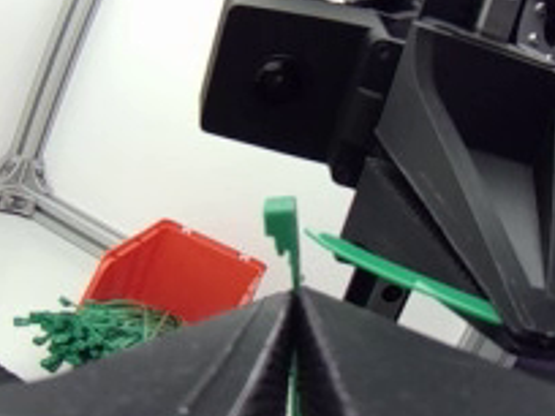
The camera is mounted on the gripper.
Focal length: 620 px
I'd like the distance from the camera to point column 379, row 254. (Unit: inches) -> 5.9
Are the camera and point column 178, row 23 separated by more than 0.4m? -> Yes
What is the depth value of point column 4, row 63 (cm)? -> 79.3
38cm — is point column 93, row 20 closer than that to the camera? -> No
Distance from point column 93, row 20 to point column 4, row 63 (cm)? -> 15.8
